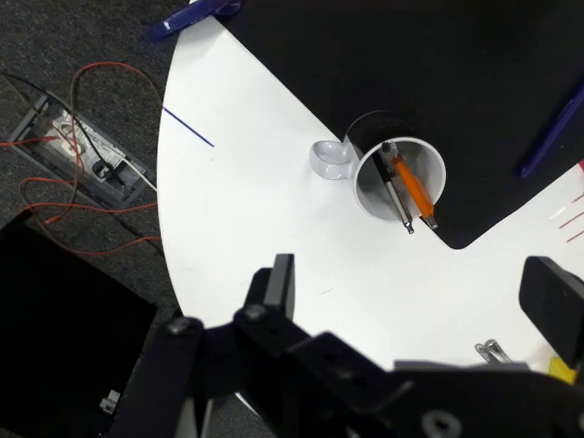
**Question:** What is the depth value of the blue pen @ 561,121, in millimeters?
**Answer:** 448

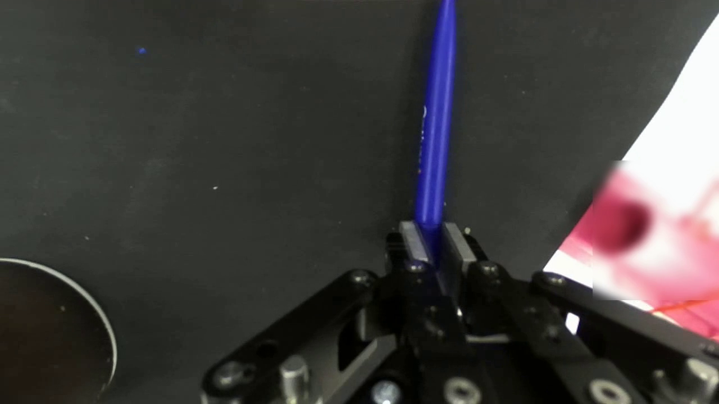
**Question:** What is the depth value of the spot at 702,106, in millimeters?
**Answer:** 164

